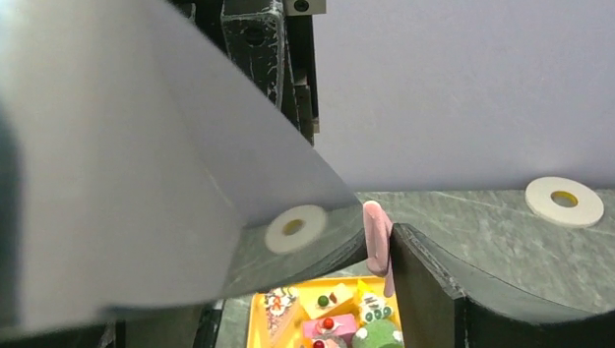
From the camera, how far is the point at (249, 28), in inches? 6.1 in
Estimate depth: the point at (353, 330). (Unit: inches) 20.4 in
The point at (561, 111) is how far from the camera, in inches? 27.0 in
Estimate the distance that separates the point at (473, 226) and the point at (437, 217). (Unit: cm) 5.9 cm
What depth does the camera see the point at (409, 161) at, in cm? 75.7 cm
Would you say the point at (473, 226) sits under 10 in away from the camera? no
